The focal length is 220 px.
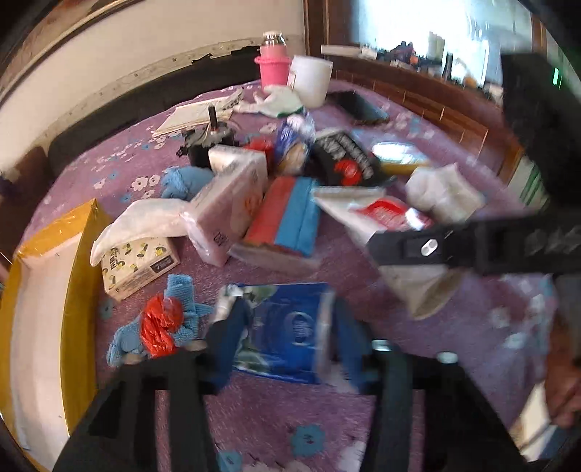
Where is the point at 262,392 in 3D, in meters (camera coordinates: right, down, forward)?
(-0.016, 0.090, 0.113)

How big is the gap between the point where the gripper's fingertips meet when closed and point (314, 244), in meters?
0.066

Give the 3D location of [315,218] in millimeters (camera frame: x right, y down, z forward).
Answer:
(21, -21, 180)

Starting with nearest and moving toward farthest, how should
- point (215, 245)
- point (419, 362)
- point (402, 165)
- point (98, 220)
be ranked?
point (419, 362), point (215, 245), point (98, 220), point (402, 165)

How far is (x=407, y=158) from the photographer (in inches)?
9.56

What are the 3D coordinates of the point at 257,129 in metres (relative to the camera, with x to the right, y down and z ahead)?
(-0.053, -0.191, 0.334)

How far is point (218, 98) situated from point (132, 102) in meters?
1.071

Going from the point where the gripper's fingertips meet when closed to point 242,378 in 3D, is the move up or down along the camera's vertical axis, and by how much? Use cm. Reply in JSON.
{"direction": "down", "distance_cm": 4.9}

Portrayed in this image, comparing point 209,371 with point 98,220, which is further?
point 98,220

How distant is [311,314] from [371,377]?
0.170 feet

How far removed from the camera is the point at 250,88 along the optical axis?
0.525 metres

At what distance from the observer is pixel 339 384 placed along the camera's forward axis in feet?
0.373

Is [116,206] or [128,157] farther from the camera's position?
[128,157]

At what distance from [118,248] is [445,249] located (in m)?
0.234

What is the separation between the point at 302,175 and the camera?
21.4cm

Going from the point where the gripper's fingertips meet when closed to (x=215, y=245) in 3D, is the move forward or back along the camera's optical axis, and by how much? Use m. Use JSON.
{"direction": "forward", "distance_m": 0.023}

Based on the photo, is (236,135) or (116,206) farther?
(236,135)

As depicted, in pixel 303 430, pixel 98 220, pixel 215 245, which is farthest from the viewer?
pixel 98 220

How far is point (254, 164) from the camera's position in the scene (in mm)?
172

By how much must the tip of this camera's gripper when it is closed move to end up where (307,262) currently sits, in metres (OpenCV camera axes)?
(0.014, -0.021, 0.042)

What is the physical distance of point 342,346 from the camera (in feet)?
0.277

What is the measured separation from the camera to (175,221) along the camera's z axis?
0.525 ft

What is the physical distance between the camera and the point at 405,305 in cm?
14.3

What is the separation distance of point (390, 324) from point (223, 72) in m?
1.629

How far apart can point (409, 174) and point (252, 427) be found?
0.300m

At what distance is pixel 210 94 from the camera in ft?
1.703

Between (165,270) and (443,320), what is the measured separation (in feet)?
0.743
